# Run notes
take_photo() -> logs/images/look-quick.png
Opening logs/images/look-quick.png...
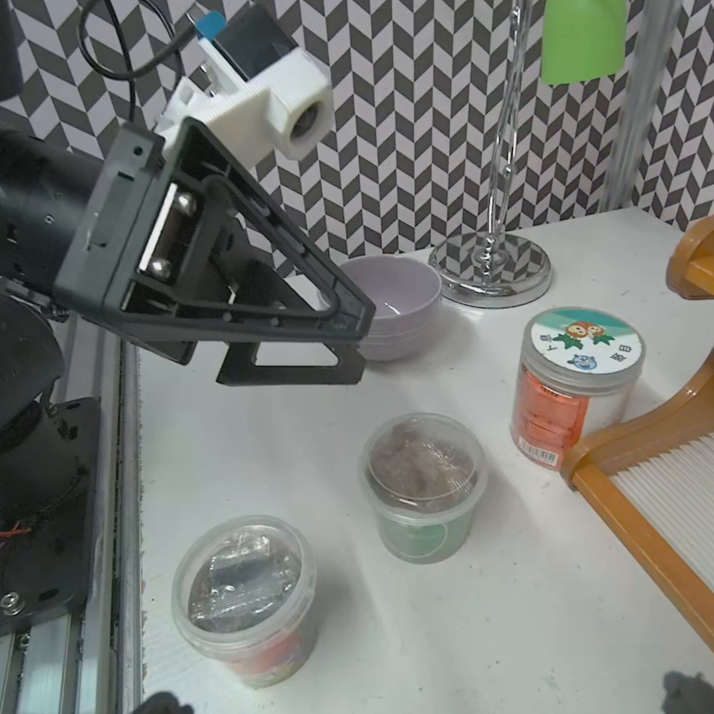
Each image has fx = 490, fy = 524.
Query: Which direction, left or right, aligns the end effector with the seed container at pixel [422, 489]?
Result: right
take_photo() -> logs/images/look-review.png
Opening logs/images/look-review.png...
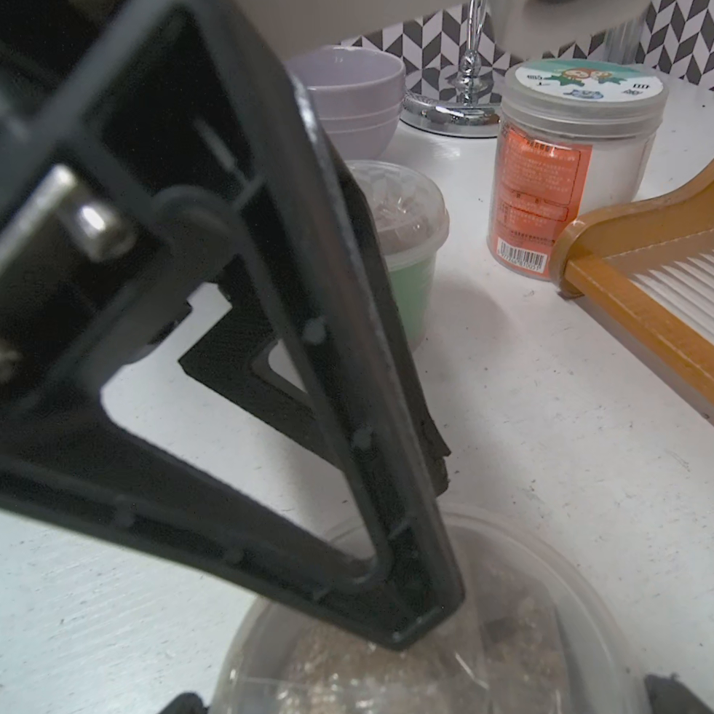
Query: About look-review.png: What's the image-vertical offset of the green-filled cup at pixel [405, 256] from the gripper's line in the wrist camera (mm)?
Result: 55 up
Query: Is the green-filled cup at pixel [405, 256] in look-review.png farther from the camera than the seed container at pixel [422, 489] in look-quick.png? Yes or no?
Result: No
